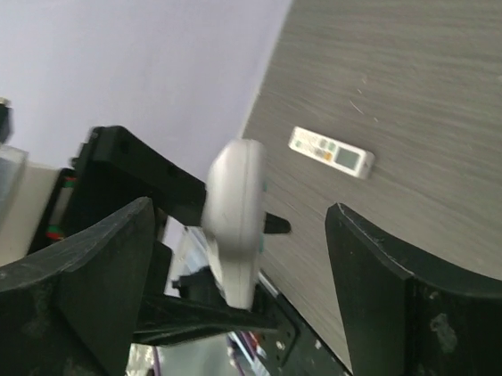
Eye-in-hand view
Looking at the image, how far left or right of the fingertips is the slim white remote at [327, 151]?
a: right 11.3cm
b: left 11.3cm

a

